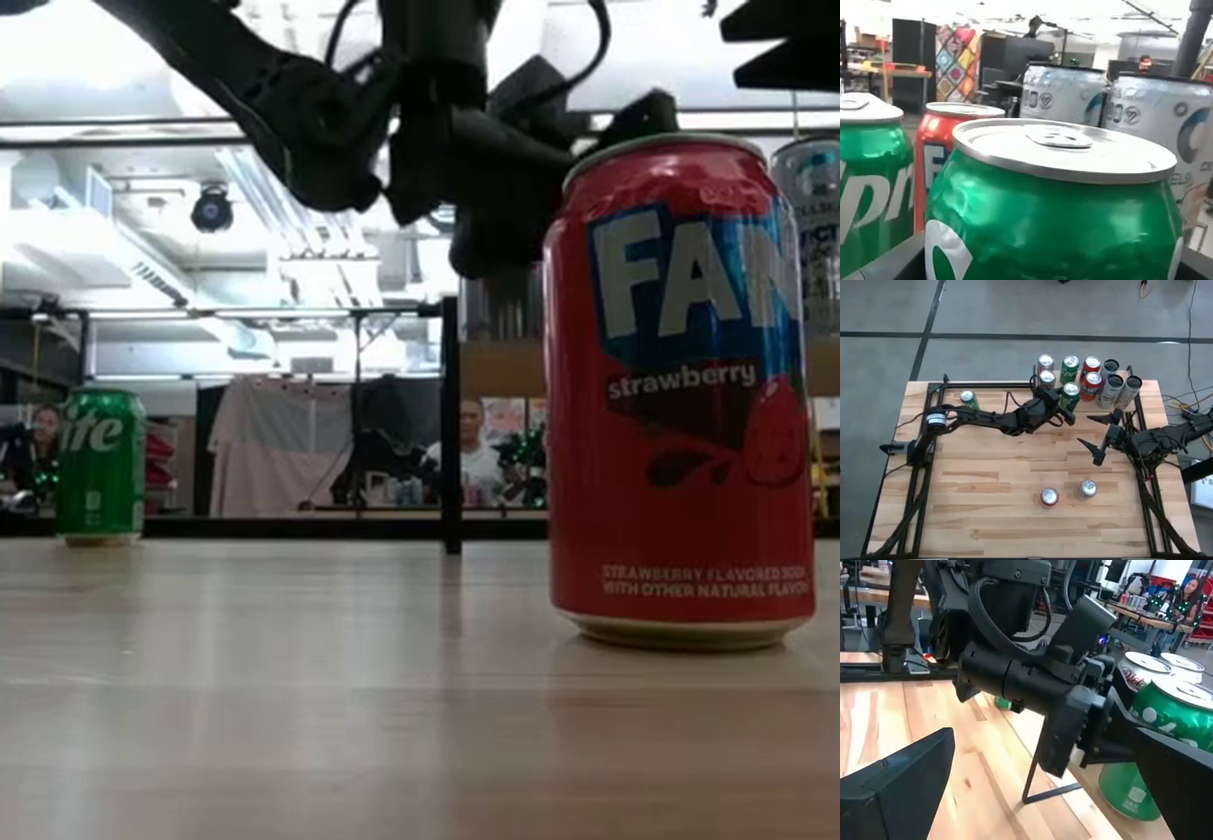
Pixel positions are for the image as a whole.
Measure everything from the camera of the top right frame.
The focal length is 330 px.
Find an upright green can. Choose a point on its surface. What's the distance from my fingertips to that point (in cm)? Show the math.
Where the fingertips would meet: at (1038, 243), depth: about 11.0 cm
Upright green can: at (1051, 245), depth: about 5.9 cm
Forward = object depth - fingertip depth = 5.9 - 11.0 = -5.1 cm
Right of the fingertips: about -0.2 cm
Down from the fingertips: about -0.9 cm
Total distance = sqrt(forward^2 + right^2 + down^2) = sqrt((-5.1)^2 + (-0.2)^2 + (-0.9)^2) = 5.2 cm
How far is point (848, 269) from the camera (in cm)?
16.1
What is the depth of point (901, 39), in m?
4.312
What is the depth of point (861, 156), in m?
0.148
